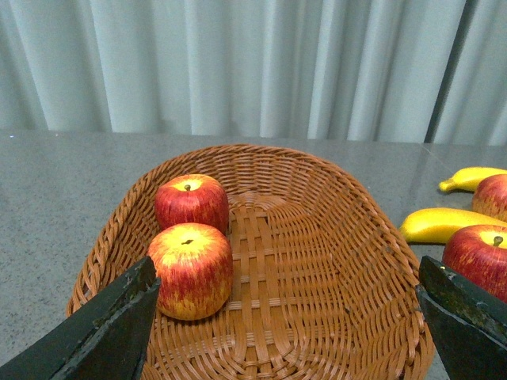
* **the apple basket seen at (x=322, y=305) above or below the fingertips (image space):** Below.
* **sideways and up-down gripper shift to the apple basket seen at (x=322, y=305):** 4.9 cm to the right, 14.2 cm down.
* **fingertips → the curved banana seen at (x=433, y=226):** 30.8 cm.
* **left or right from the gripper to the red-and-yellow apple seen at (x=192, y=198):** Left.
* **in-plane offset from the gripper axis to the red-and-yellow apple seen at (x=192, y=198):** 6.3 cm to the left, 7.7 cm down.
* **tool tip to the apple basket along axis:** 10.4 cm.
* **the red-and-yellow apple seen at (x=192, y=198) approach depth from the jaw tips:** 16.9 cm.
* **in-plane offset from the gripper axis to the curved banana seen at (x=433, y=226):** 18.9 cm to the right, 13.3 cm down.
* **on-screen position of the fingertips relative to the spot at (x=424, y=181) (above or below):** Below.
